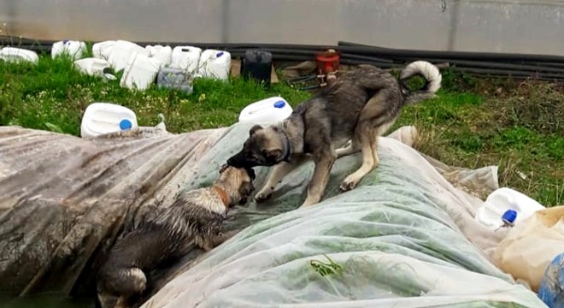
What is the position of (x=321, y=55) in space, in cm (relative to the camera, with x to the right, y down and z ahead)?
(42, -103, 1009)

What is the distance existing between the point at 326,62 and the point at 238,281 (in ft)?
20.1

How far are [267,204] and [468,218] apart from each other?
1235 mm

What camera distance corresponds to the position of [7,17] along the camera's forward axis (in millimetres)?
10586

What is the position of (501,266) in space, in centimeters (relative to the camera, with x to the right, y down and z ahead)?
(121, 62, 531)

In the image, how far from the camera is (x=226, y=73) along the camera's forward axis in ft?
31.8

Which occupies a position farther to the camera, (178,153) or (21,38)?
(21,38)

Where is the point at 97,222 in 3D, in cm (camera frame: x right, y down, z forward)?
(-112, 41, 588)

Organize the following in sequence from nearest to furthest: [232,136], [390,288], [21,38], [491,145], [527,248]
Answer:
[390,288] < [527,248] < [232,136] < [491,145] < [21,38]

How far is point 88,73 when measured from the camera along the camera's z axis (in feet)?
30.7

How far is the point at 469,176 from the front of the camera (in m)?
7.02

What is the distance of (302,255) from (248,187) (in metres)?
1.69

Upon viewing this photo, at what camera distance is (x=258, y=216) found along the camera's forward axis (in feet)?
18.6

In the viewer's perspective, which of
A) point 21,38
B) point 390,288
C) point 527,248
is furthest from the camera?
point 21,38

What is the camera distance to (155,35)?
10.8 meters

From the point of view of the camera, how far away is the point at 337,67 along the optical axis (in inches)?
392

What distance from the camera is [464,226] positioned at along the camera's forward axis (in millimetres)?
5820

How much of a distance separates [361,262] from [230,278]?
59 cm

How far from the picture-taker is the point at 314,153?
217 inches

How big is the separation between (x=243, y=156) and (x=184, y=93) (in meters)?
3.74

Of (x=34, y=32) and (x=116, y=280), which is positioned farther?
(x=34, y=32)

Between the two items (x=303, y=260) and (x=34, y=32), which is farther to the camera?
(x=34, y=32)

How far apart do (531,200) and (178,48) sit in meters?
4.60
